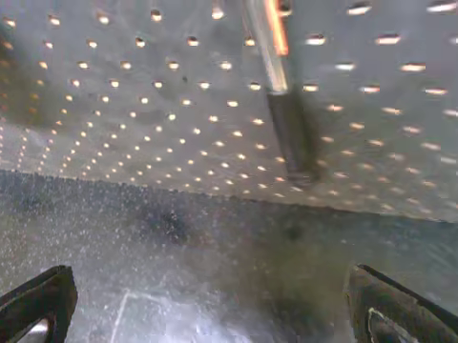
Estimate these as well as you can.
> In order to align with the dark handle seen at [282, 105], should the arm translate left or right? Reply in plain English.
The dark handle seen at [282, 105] is positioned to the gripper's right.
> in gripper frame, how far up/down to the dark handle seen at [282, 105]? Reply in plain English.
The up/down offset of the dark handle seen at [282, 105] from the tool axis, in the end effector's frame, is 31 millimetres up.
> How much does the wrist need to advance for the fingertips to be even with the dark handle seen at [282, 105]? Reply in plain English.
Moving straight along its axis, the tool tip reaches the level of the dark handle seen at [282, 105] after 81 millimetres.
